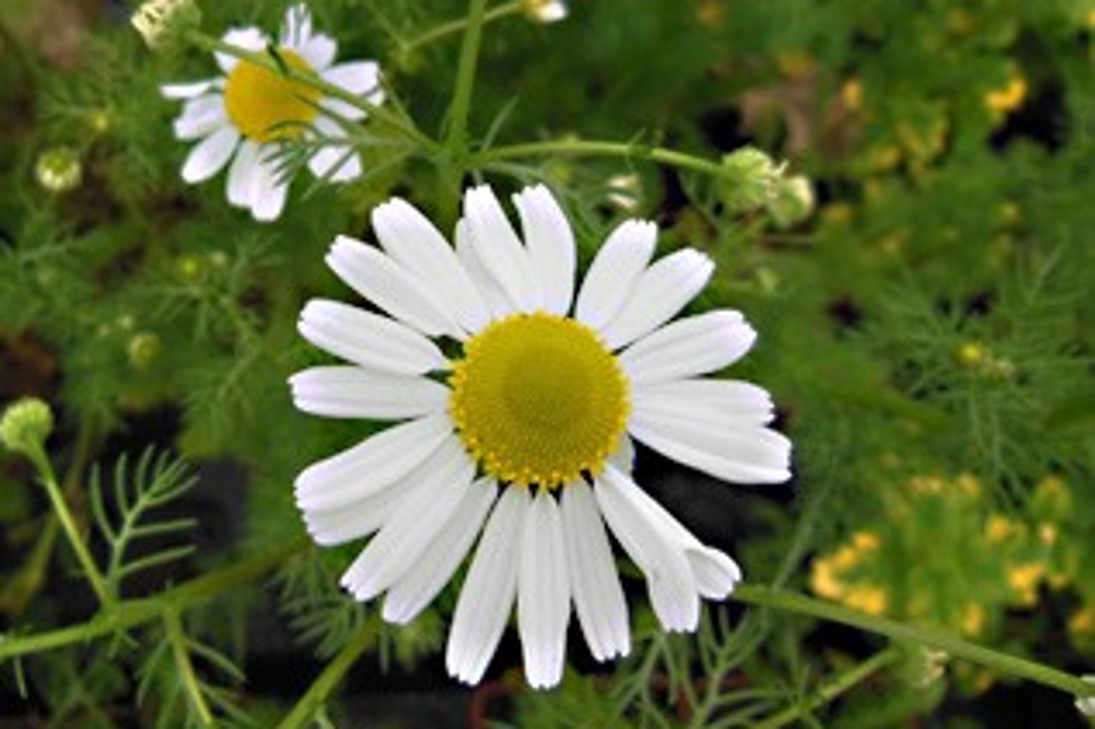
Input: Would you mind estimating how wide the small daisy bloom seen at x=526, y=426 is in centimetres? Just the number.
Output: 2.3
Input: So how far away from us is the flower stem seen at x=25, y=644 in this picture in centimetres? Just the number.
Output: 8.8
